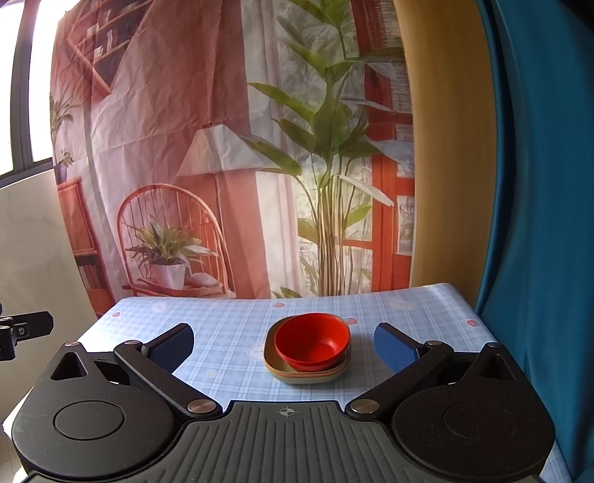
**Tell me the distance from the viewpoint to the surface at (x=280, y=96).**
23.0 inches or so.

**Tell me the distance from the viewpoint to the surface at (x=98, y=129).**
27.2 inches or so.

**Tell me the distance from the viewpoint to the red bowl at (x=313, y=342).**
18.7 inches or so.

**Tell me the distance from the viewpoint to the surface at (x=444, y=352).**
3.1 inches or so.

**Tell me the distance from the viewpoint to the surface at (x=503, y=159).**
20.0 inches or so.

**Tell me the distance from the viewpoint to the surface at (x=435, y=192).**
24.1 inches or so.

